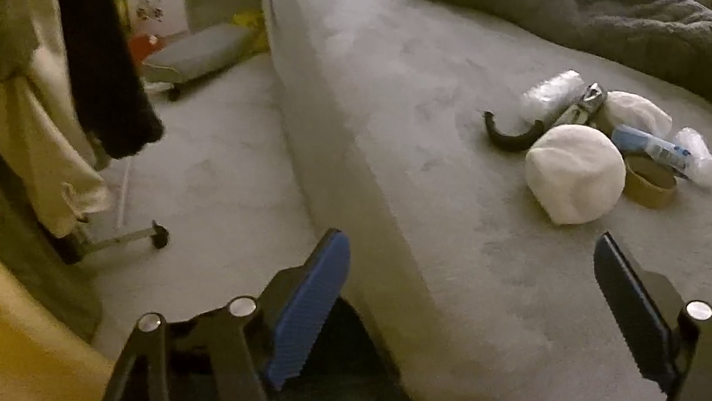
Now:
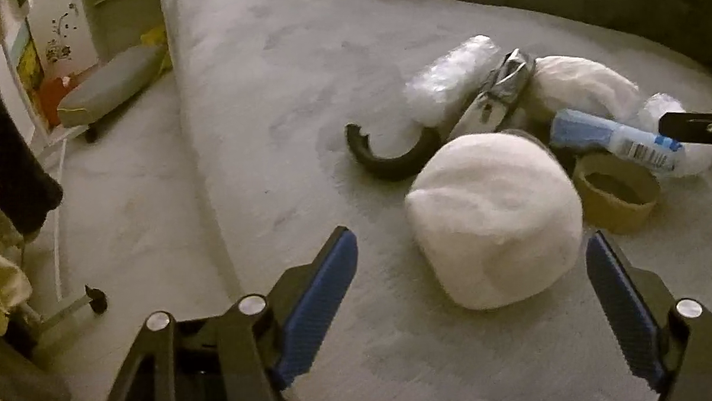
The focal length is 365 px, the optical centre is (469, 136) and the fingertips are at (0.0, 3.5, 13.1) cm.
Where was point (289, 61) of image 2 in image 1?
[423, 65]
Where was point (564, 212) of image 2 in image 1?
[617, 167]
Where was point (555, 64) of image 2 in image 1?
[618, 96]
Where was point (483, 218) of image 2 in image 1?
[575, 163]
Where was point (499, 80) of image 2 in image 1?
[585, 99]
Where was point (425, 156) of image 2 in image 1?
[534, 137]
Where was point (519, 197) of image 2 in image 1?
[595, 156]
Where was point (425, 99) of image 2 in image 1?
[536, 104]
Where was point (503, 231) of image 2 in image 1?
[585, 171]
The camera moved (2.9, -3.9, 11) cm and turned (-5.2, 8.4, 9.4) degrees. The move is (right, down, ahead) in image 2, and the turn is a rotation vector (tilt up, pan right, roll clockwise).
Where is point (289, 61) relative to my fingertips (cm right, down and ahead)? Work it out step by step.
In image 1: (423, 65)
Lens distortion: too large to triangulate
Depth by eye ≈ 27.9 cm
Right of the camera ≈ -15.3 cm
Down from the camera ≈ -6.3 cm
Offset = (right, down, depth) - fingertips = (-15.3, -6.3, 27.9) - (0.0, 3.5, 13.1) = (-15.3, -9.8, 14.8) cm
Between the fingers? no
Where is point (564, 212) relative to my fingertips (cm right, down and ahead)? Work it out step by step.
In image 1: (617, 167)
Lens distortion: small
With the camera's turn undone = (617, 167) rotated by (5.2, -8.4, -9.4) degrees = (558, 114)
Shift in y = 114 - 212 = -98 px
Pixels from centre = 114 - 136 = -22 px
Depth = (focal length × move down - pixels from centre × move ahead) / shift = (365 × (-3.9) - (-22) × 11) / (-98) = (-1423.5 - (-242)) / (-98) = -1181.5 / (-98) = 12.1 cm
Right of the camera = (x - centre x) × depth / focal length = (564 - 469) × 12.1 / 365 = 3.1 cm
Down from the camera = (y - centre y) × depth / focal length = (212 - 136) × 12.1 / 365 = 2.5 cm
Offset = (right, down, depth) - fingertips = (3.1, 2.5, 12.1) - (0.0, 3.5, 13.1) = (3.1, -1.0, -1.0) cm
Between the fingers? maybe
